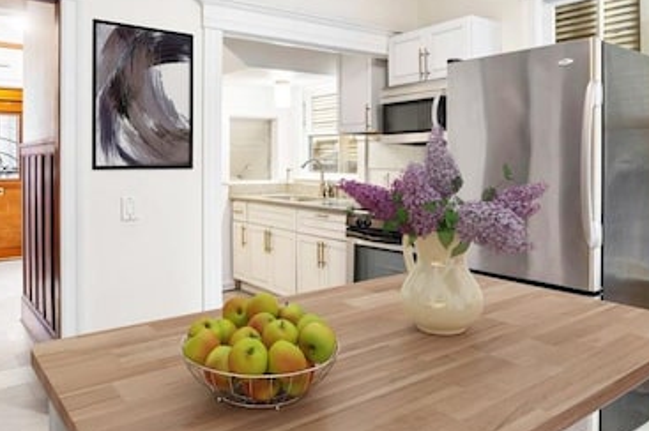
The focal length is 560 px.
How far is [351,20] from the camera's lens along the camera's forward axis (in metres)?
3.67

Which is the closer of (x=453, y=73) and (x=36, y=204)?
(x=453, y=73)

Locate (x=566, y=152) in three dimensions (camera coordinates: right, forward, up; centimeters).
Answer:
(108, 236, 28)

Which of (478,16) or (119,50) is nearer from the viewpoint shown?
(119,50)

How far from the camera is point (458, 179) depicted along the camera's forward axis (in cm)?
124

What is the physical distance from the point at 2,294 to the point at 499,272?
4.88m

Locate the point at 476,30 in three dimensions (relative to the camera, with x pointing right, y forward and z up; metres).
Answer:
(0.96, 3.34, 1.17)

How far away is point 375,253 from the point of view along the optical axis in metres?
3.79

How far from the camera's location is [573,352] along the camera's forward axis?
1167 millimetres

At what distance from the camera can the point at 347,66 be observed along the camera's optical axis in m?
4.21

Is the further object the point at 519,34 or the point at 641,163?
the point at 519,34

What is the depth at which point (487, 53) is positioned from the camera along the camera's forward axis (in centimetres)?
340

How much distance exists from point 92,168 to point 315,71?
259 centimetres

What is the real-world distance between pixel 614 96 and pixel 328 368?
2016 mm

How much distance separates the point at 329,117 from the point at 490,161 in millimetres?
3300

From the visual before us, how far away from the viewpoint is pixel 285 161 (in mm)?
6333

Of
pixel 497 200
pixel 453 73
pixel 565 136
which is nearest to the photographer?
pixel 497 200

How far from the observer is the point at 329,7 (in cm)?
361

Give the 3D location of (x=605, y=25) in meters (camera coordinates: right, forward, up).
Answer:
(1.68, 3.08, 1.13)

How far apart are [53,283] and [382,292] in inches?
88.1

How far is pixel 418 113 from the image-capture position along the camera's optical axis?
3.69m

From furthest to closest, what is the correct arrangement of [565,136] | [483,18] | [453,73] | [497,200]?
[483,18]
[453,73]
[565,136]
[497,200]

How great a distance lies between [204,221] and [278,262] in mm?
1681
